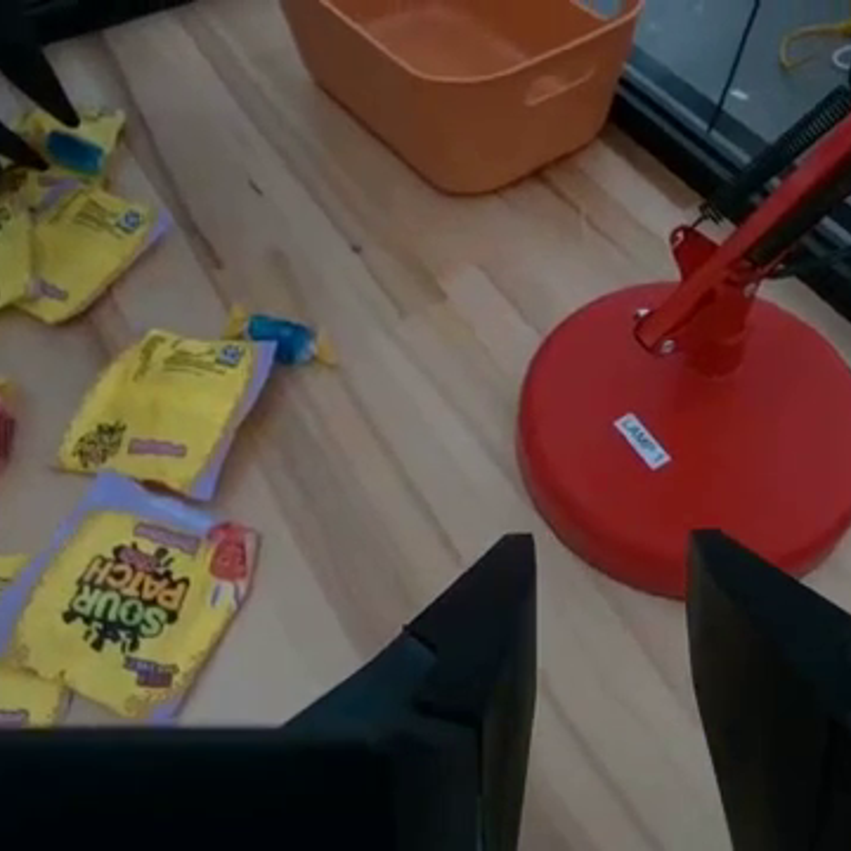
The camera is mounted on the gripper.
What is the depth gap between the gripper fingertips and the yellow packet @ (x=100, y=228), along the approach direction only?
roughly 30.3 centimeters
Which side of the fingers is the yellow packet @ (x=100, y=228) on, and how far over?
left 22.5 centimeters
How much approach distance remains between the fingertips and the colourful packet @ (x=112, y=618)?
roughly 13.7 centimeters
